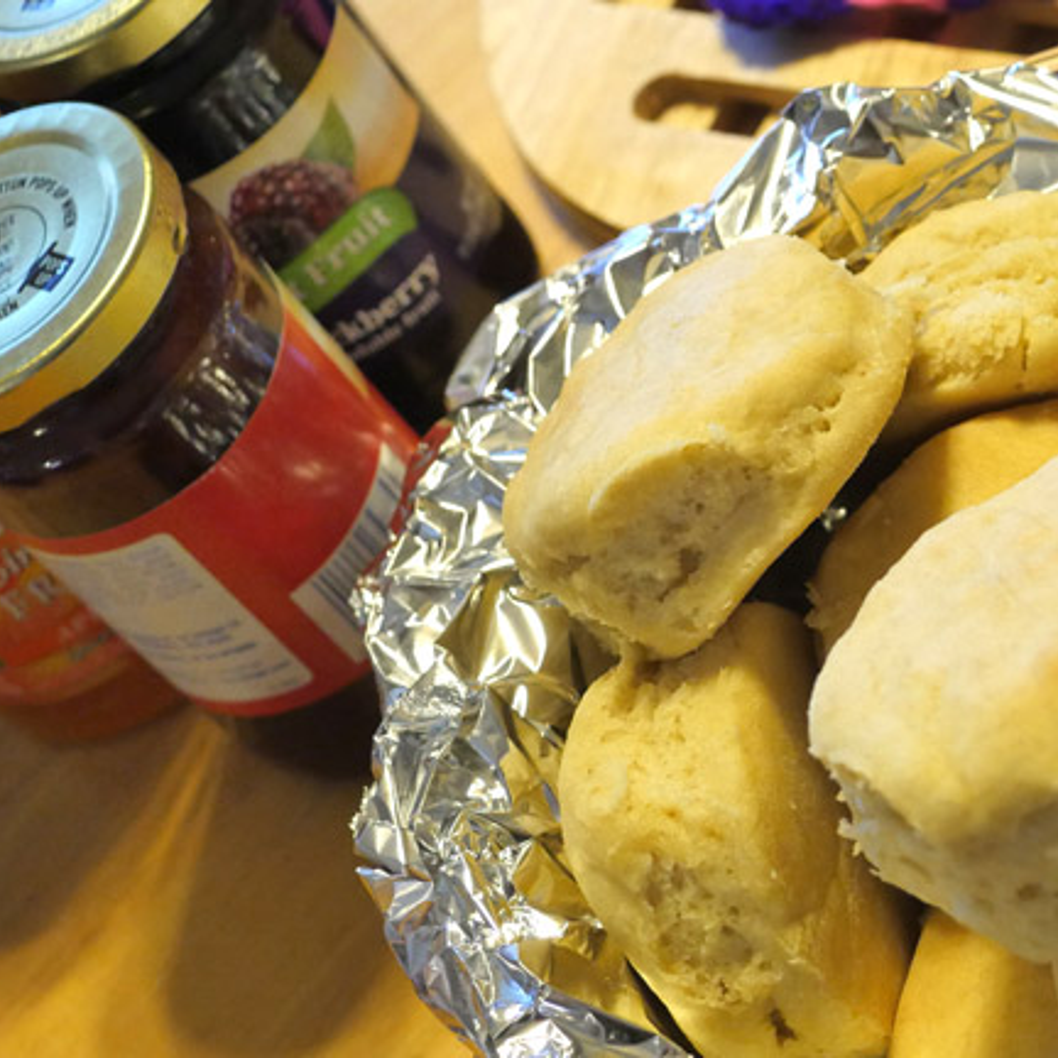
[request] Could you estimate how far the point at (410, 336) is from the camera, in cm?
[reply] 41.2
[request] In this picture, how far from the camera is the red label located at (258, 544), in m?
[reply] 0.353
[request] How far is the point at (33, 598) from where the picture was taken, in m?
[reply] 0.400
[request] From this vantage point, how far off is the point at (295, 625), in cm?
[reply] 36.7
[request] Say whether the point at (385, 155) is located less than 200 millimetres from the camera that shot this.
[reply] No.
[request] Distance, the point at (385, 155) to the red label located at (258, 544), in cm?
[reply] 8.4
